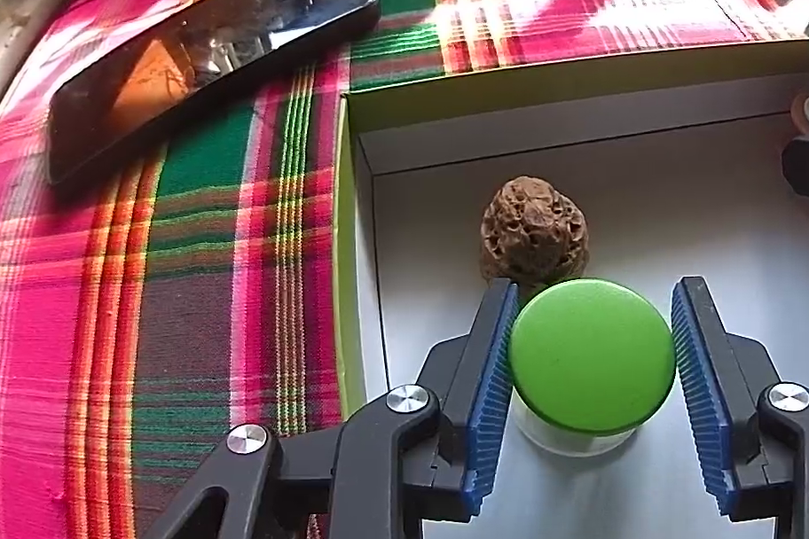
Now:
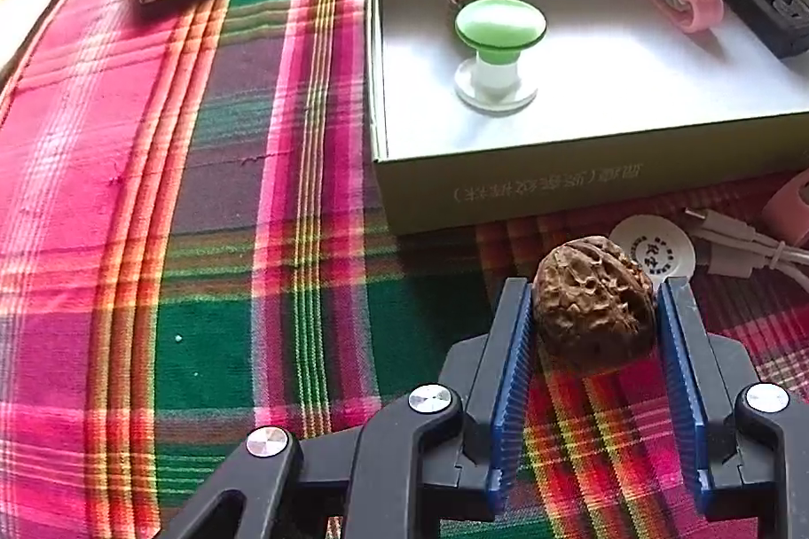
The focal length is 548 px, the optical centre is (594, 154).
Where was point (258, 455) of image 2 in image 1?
on the gripper
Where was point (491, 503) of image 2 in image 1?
on the gripper
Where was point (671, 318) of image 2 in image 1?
on the gripper
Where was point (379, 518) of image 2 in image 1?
on the gripper
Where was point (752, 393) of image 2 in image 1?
on the gripper
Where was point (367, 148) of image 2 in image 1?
hidden
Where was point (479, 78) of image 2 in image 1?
hidden
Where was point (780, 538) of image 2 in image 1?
on the gripper
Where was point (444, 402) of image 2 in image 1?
on the gripper
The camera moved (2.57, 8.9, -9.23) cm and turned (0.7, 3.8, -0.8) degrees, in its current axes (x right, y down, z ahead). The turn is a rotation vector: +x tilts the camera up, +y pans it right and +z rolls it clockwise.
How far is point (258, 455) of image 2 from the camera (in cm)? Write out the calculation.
Same point in image 1: it moves with the camera, so can't triangulate
Estimated depth ~ 5.8 cm
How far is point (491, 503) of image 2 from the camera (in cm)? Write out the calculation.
Same point in image 1: it moves with the camera, so can't triangulate
Estimated depth ~ 6.2 cm
